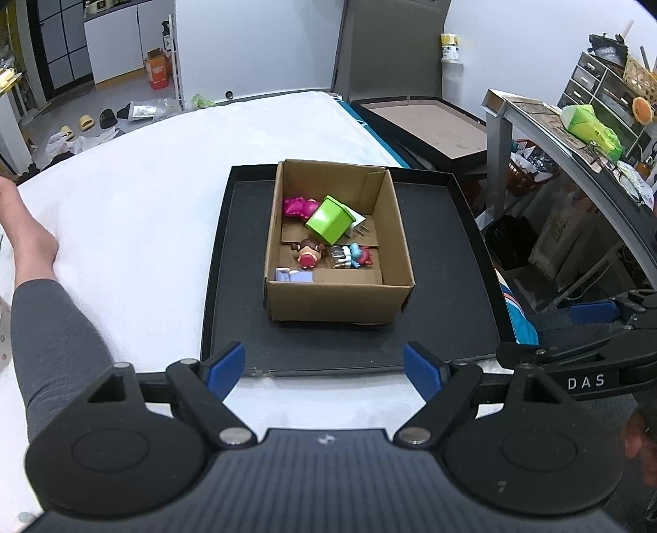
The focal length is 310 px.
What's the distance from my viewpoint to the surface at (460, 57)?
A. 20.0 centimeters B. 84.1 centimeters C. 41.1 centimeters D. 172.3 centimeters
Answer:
B
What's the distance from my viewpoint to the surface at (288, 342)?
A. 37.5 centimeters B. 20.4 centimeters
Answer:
A
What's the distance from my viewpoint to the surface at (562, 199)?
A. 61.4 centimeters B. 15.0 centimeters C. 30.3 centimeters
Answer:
A
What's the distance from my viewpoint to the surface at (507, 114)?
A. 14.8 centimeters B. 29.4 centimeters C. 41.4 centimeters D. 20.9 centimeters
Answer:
C
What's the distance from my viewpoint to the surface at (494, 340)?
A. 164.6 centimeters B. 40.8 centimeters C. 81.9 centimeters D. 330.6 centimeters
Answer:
B
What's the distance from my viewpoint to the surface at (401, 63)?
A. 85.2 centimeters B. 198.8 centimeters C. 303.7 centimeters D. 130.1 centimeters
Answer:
A
